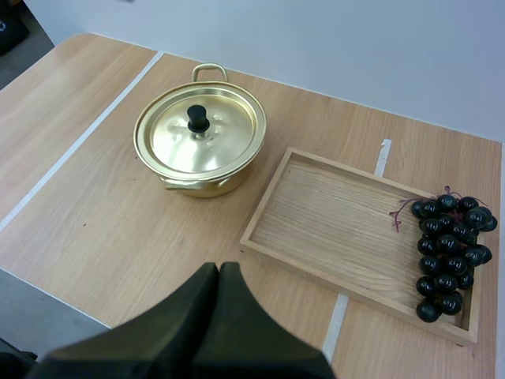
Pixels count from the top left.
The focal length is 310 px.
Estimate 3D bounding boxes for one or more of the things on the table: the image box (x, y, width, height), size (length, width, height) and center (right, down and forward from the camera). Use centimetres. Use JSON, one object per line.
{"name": "gold metal pot", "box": [133, 63, 134, 134], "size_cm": [16.6, 16.4, 10.0], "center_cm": [-6.5, -6.7, 41.4]}

